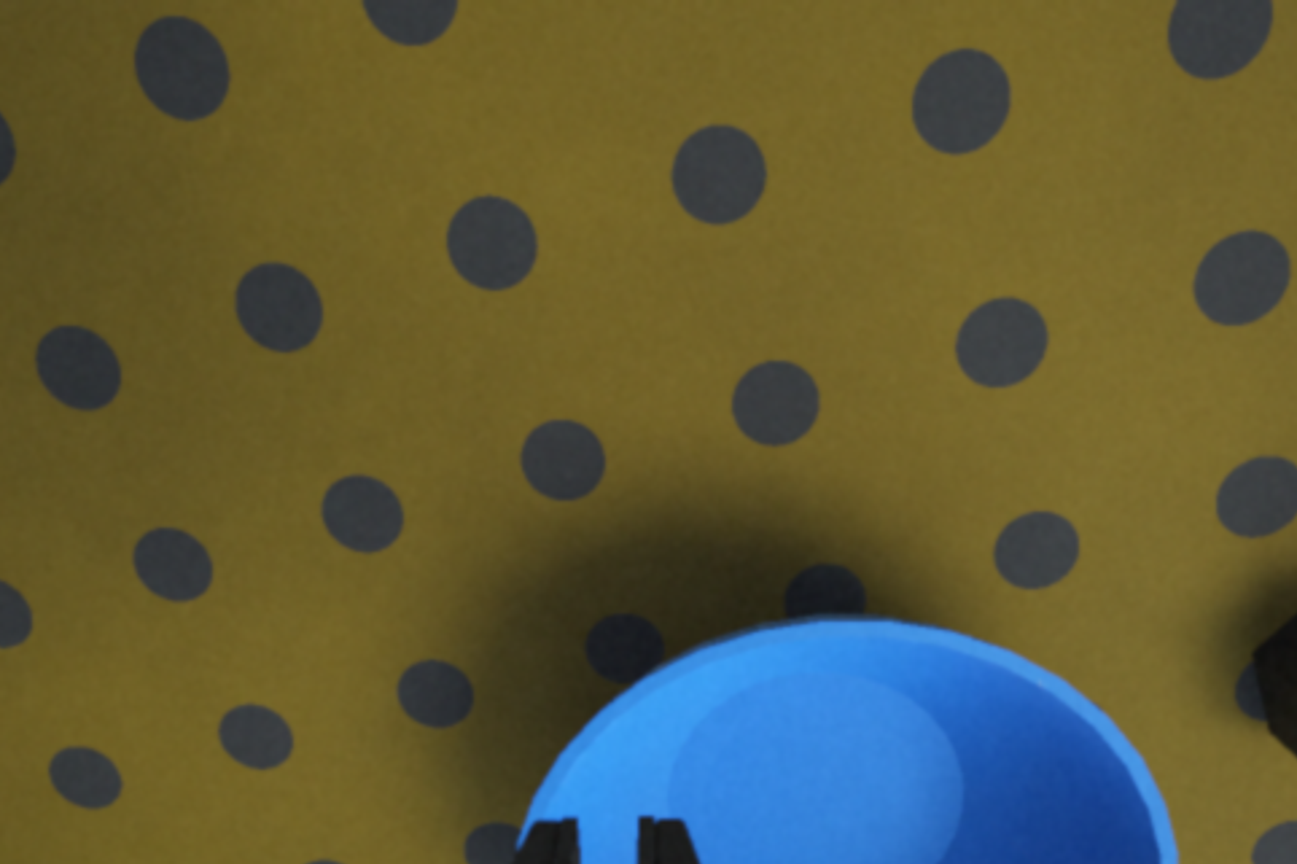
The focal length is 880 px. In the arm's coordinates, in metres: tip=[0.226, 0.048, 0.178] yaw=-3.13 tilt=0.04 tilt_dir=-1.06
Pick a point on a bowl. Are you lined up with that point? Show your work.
Bowl: pixel (873, 806)
Going straight down, the gripper lands at: (642, 575)
Error right in the picture ≈ 0.053 m
Error up in the picture ≈ -0.059 m
Picture right, in the arm's axes = (cos(yaw), sin(yaw)) = (cos(-3.13), sin(-3.13)) = (-1.000, -0.012)
Picture up, in the arm's axes = (-sin(yaw), cos(yaw)) = (0.012, -1.000)
Move = error right · picture right + error up · picture up = 0.053 · (-1.000, -0.012) + (-0.059) · (0.012, -1.000) = (-0.054, 0.058) m
Goal = tip + move = (0.226, 0.048) + (-0.054, 0.058) = (0.172, 0.106) m
Length of the move = √((-0.054)² + 0.058²) = 0.079 m
Lined up (within 0.02 m)? 0.079 ≥ 0.02, so no
